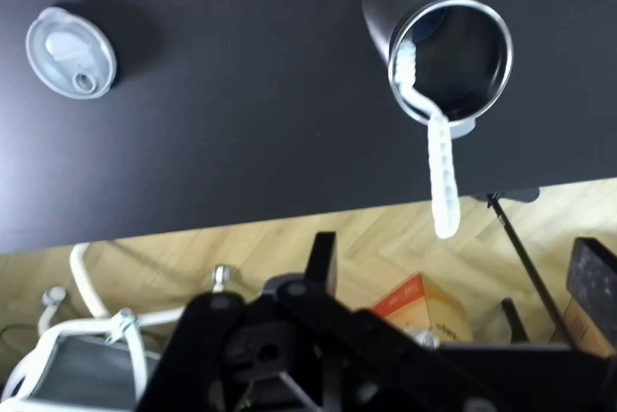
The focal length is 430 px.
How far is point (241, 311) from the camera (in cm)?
10.7
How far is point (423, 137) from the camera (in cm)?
58.2
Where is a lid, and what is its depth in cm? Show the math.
Position in the image: (72, 55)
Opposite edges: (48, 87), (94, 24)
Size in pixels = sqrt((94 - 48)**2 + (87 - 24)**2) = 78 px
True size ~ 9.1 cm
Distance from the camera = focal length * true size / size in pixels = 430 * 9.1 / 78 = 50.2 cm
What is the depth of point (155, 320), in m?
1.357
